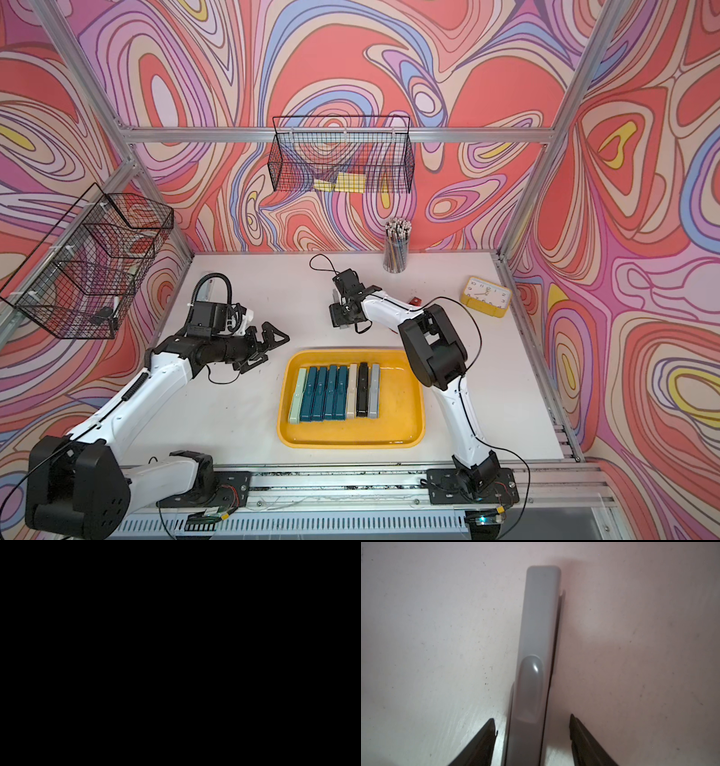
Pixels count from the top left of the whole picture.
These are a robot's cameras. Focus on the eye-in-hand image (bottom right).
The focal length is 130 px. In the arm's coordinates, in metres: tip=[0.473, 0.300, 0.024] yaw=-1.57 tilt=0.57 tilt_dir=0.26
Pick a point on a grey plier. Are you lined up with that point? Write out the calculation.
Grey plier: at (539, 639)
Going straight down, the gripper lands at: (543, 720)
Error right in the picture ≈ 0.001 m
Error up in the picture ≈ 0.058 m
Picture right, in the arm's axes = (cos(yaw), sin(yaw)) = (cos(-1.57), sin(-1.57)) = (0.001, -1.000)
Picture up, in the arm's axes = (-sin(yaw), cos(yaw)) = (1.000, 0.001)
Move = error right · picture right + error up · picture up = 0.001 · (0.001, -1.000) + 0.058 · (1.000, 0.001) = (0.058, -0.001) m
New position = tip + move = (0.473, 0.300) + (0.058, -0.001) = (0.531, 0.299) m
Distance to move = √(0.058² + (-0.001)²) = 0.058 m
Lined up (within 0.02 m)? 0.058 ≥ 0.02, so no
